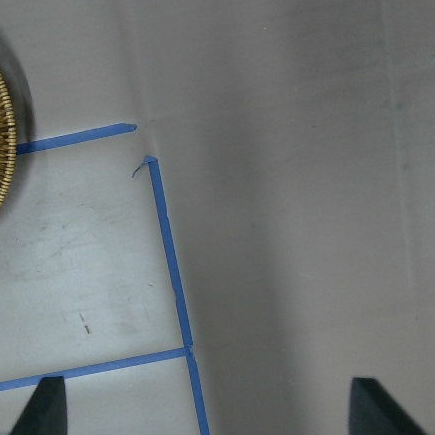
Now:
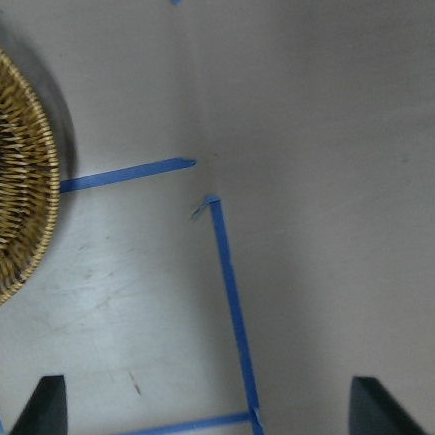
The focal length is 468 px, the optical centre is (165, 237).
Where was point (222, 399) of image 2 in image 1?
[161, 337]
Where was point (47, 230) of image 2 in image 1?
[5, 181]
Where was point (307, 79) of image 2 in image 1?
[226, 59]
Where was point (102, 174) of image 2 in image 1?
[55, 138]
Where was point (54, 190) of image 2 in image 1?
[11, 146]
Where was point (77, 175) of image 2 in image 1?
[34, 138]
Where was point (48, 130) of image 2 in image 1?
[6, 95]
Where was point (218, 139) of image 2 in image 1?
[153, 109]
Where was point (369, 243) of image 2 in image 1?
[284, 199]
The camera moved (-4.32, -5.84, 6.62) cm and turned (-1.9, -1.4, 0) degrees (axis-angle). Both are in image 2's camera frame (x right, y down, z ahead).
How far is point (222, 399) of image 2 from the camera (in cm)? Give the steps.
In image 1: (161, 337)
Lens distortion: small
Corrected for the turn = (161, 337) rotated by (1.9, 1.4, 0) degrees = (172, 321)
Parallax in y = 321 - 399 = -78 px
Pixels from centre = 321 - 237 = 84 px
Depth = (focal length · move down - pixels from centre · move ahead) / parallax = (468 · (-5.84) - 84 · 6.62) / (-78) = (-2733.12 - 556.08) / (-78) = -3289.2 / (-78) = 42.2 cm
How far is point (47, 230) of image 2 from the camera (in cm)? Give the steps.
In image 1: (5, 181)
Lens distortion: small
Corrected for the turn = (5, 181) rotated by (1.9, 1.4, 0) degrees = (17, 166)
Parallax in y = 166 - 230 = -64 px
Pixels from centre = 166 - 237 = -71 px
Depth = (focal length · move down - pixels from centre · move ahead) / parallax = (468 · (-5.84) - (-71) · 6.62) / (-64) = (-2733.12 - (-470.02)) / (-64) = -2263.1 / (-64) = 35.4 cm
